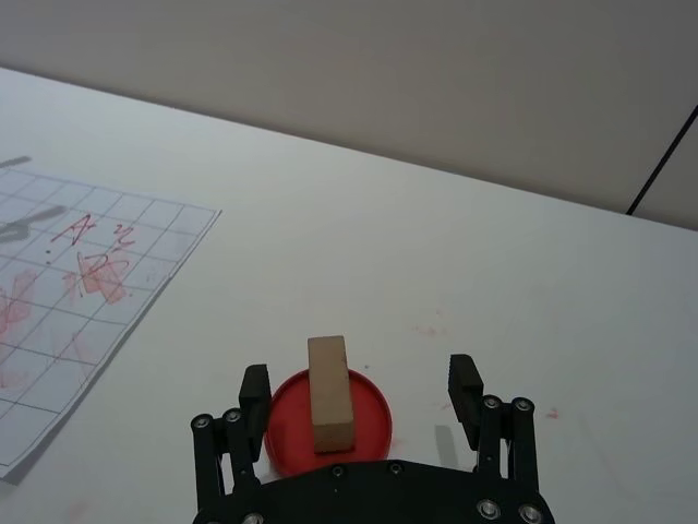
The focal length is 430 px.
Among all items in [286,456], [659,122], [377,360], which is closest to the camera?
[286,456]

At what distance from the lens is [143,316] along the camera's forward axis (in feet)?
0.869

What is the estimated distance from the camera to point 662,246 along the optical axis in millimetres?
348

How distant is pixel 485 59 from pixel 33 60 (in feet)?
1.466

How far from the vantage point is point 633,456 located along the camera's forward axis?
0.228m

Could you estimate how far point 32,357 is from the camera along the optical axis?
241mm

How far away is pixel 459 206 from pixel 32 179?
346mm

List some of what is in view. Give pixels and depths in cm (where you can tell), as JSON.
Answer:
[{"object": "stamp", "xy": [329, 394]}, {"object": "worktop", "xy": [458, 263], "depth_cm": 31.3}]

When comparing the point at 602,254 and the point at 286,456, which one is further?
the point at 602,254

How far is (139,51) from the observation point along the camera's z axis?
40.2cm

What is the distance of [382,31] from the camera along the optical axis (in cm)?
33.7

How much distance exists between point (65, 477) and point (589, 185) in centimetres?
42.6

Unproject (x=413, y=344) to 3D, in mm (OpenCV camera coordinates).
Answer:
(39, 51, 264)

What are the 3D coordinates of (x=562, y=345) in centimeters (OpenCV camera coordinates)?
(13.6, 5.4, 27.4)

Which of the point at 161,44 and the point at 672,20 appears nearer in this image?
the point at 672,20

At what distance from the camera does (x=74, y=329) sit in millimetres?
255

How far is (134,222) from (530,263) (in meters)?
0.299

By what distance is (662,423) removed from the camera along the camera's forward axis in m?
0.245
